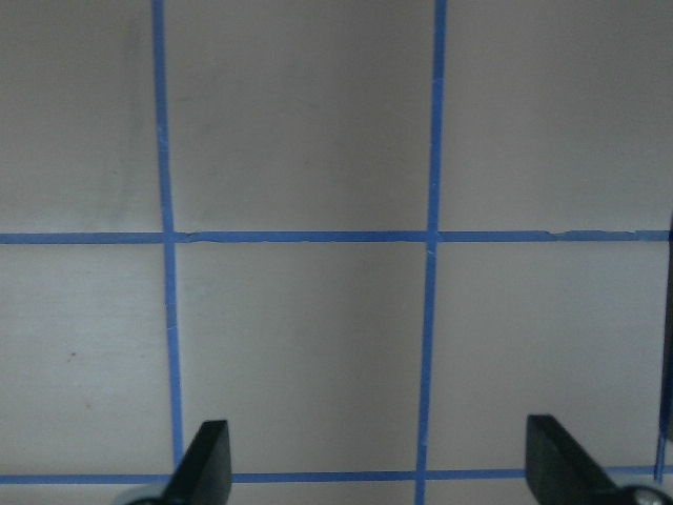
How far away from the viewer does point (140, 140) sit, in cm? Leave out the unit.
42.6

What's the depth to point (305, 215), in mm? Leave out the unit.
439

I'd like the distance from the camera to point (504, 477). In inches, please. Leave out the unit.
19.1

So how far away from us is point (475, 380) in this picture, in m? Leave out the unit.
0.468

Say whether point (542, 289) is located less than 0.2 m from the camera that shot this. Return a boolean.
False

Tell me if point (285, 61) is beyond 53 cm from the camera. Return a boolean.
False

